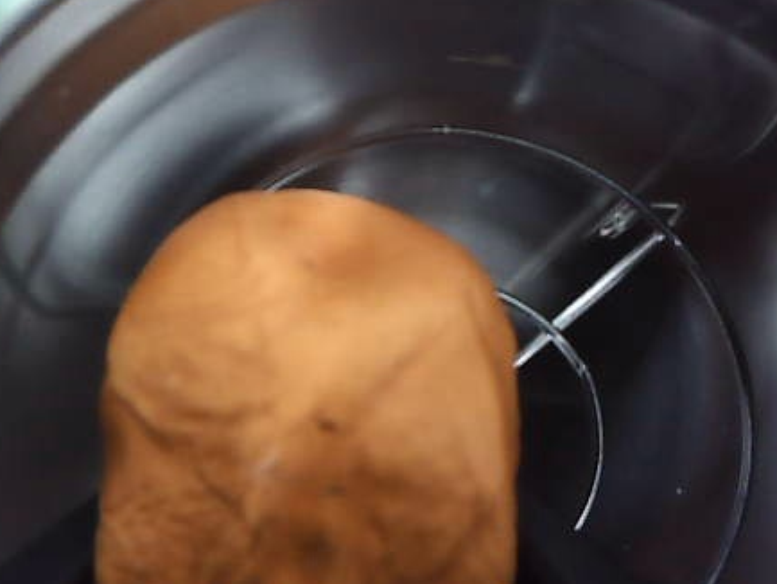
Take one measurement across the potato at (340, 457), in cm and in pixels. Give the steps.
True size ≈ 4.4 cm
Opposite edges: (104, 457), (517, 457)
Size in pixels = 517 − 104 = 413 px
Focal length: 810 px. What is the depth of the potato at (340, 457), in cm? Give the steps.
Distance = focal length × true size ÷ size in pixels = 810 × 4.4 ÷ 413 = 8.6 cm
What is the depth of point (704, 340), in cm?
16.7
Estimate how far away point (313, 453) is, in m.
0.079
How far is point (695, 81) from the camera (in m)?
0.131
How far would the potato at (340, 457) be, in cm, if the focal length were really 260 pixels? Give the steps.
Distance = focal length × true size ÷ size in pixels = 260 × 4.4 ÷ 413 = 2.8 cm
